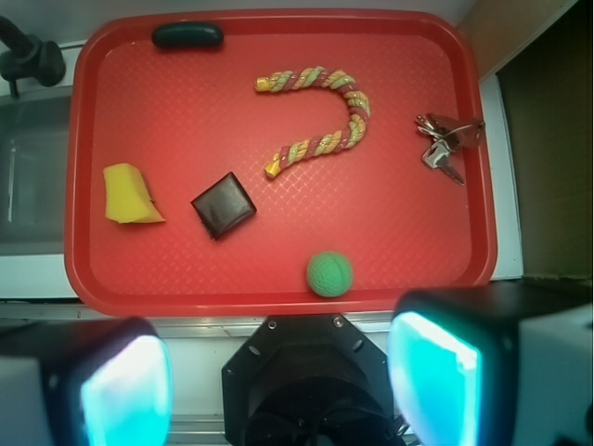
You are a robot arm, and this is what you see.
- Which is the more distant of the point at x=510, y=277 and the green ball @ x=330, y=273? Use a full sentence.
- In this photo, of the point at x=510, y=277 and the green ball @ x=330, y=273, the more distant one is the point at x=510, y=277.
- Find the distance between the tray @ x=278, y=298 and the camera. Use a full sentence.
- The distance from the camera to the tray @ x=278, y=298 comes out to 28.0 cm.
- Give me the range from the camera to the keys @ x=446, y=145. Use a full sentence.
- The camera sees the keys @ x=446, y=145 at a depth of 29.7 cm.
